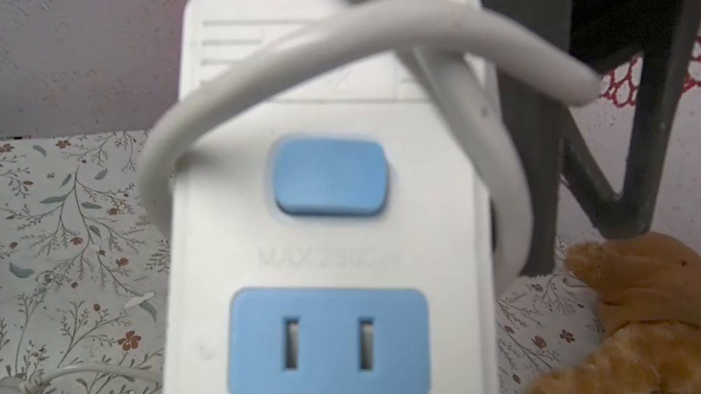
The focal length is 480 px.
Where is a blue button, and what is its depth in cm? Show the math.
Position in the image: (327, 173)
Opposite edges: (273, 176), (387, 176)
Span in pixels = 387 - 273 = 114 px
True span ≈ 1.9 cm
Depth = focal length × true span / span in pixels = 480 × 1.9 / 114 = 8.0 cm
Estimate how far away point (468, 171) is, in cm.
8.1
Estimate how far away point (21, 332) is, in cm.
41.5
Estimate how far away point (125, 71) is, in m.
0.705
